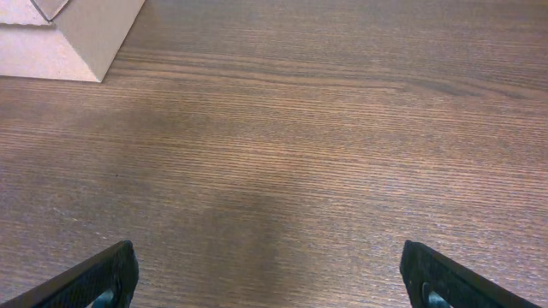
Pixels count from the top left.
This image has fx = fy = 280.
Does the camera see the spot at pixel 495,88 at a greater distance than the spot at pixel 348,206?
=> yes
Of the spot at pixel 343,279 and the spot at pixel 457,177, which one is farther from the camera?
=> the spot at pixel 457,177
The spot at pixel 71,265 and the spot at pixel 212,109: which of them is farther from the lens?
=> the spot at pixel 212,109
